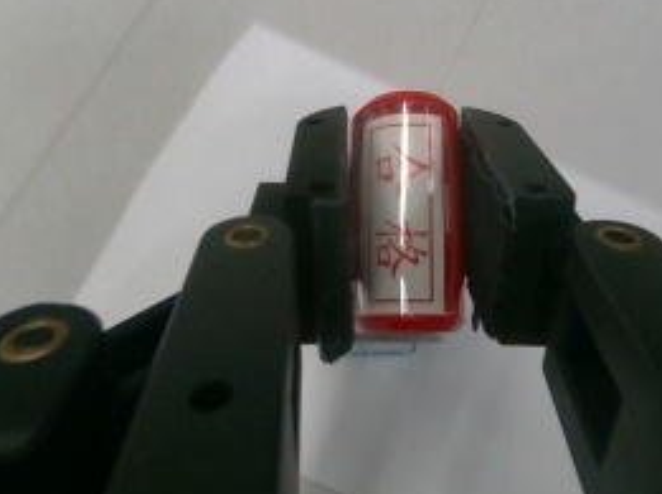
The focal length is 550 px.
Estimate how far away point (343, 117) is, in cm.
11.0
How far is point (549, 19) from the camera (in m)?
0.173
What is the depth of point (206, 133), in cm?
15.6
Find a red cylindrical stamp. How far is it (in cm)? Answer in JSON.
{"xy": [404, 214], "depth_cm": 10.3}
